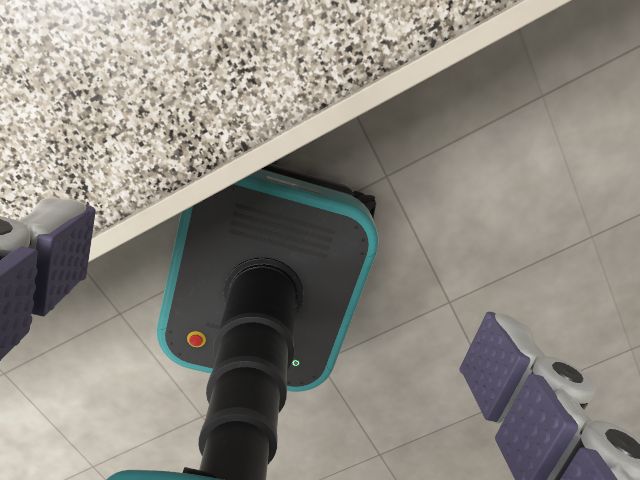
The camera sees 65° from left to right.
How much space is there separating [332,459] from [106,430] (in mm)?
779

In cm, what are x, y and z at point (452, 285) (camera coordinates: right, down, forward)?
(40.1, 13.8, 151.3)

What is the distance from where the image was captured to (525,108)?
1.32 m

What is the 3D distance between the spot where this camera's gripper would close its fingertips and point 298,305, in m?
1.11

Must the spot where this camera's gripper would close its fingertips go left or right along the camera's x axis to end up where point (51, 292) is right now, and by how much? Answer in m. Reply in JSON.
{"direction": "left", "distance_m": 0.057}

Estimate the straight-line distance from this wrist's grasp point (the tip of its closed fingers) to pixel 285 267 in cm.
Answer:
106.1

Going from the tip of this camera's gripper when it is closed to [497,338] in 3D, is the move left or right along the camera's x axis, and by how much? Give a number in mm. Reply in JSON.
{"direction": "right", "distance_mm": 59}

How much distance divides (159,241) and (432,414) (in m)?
1.06

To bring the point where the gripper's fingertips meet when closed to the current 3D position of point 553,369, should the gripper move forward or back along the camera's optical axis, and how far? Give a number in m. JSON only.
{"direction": "back", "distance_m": 0.022}

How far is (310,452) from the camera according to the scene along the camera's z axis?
5.735ft

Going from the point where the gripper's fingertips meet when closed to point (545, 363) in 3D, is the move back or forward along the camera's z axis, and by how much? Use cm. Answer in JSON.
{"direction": "back", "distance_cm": 2.0}

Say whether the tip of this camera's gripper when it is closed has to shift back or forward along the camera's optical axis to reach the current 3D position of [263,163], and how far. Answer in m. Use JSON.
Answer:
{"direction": "forward", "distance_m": 0.332}

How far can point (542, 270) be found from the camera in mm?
1501

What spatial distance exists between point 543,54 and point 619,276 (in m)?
0.72

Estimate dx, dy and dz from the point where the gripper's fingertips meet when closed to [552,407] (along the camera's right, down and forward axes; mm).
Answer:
(61, 22, -35)

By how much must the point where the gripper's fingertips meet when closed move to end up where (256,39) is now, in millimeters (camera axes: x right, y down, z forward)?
(-49, -197, 304)

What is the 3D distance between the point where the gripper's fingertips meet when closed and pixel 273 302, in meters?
0.92

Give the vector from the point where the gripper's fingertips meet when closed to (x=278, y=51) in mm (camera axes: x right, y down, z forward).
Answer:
(-29, -188, 308)

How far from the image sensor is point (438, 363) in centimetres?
161.9

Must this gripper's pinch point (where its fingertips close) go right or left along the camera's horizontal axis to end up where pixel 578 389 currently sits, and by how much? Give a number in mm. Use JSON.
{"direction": "right", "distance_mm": 71}
